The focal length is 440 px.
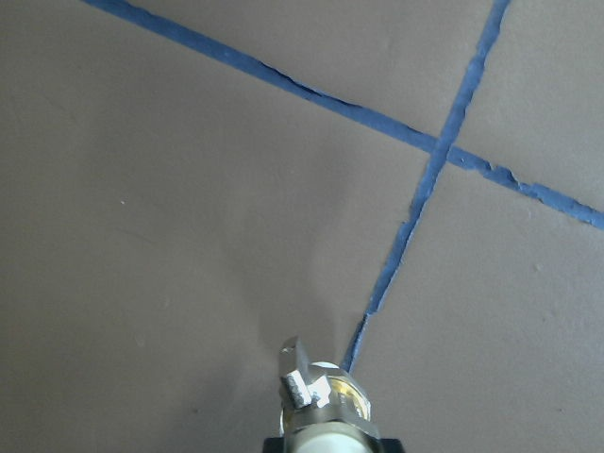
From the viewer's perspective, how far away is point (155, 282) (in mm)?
250

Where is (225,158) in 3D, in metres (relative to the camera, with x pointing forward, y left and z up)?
(0.250, 0.044, 0.040)

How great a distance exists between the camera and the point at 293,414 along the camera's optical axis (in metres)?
0.172

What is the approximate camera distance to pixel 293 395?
0.179 m

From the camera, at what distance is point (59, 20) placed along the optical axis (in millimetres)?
244

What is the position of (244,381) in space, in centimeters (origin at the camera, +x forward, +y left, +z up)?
(25.3, 3.3, -8.8)

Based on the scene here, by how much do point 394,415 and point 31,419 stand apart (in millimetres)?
208

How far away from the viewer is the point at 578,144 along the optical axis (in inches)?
10.24

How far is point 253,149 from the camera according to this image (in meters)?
0.251

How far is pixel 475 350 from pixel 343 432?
134 mm

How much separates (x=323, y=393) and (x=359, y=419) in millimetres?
18

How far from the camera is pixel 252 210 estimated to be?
25.2 cm

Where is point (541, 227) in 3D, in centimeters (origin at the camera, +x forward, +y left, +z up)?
(26.0, -14.2, 0.1)

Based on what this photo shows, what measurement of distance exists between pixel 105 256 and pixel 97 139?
66 millimetres

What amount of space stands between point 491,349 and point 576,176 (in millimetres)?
115

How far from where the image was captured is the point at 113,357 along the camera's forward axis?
0.249 m

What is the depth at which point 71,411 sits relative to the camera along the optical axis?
248 millimetres

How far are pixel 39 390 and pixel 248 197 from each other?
161 millimetres
